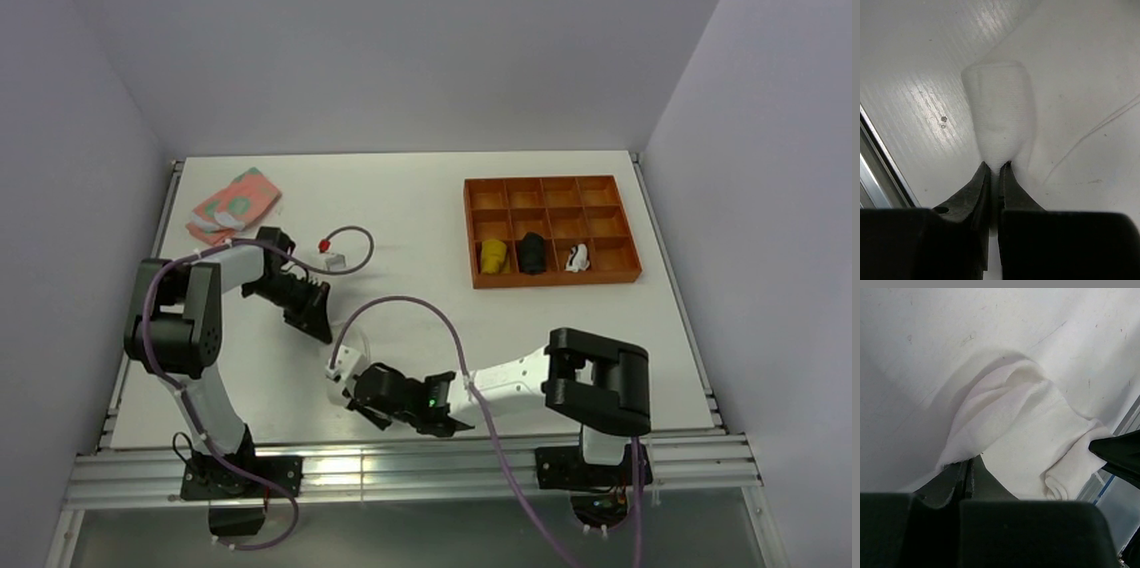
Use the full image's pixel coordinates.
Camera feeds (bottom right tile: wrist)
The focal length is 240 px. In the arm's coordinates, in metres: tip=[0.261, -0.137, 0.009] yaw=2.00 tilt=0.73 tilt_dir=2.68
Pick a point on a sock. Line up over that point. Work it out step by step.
Sock: at (1016, 429)
Going straight down, the gripper lands at: (966, 449)
Gap right in the image ≈ 0.042 m
Gap up in the image ≈ 0.004 m
Image right, in the arm's axes = (cos(yaw), sin(yaw)) = (cos(2.00), sin(2.00)) = (-0.416, 0.909)
Image up, in the arm's axes = (-sin(yaw), cos(yaw)) = (-0.909, -0.416)
Move = gap right × image right + gap up × image up = 0.042 × (-0.416, 0.909) + 0.004 × (-0.909, -0.416) = (-0.021, 0.037) m
New position = tip + move = (0.261, -0.137) + (-0.021, 0.037) = (0.240, -0.100) m
Length of the move = √((-0.021)² + 0.037²) = 0.043 m
Lined up to begin with (within 0.02 m)? 0.043 ≥ 0.02, so no
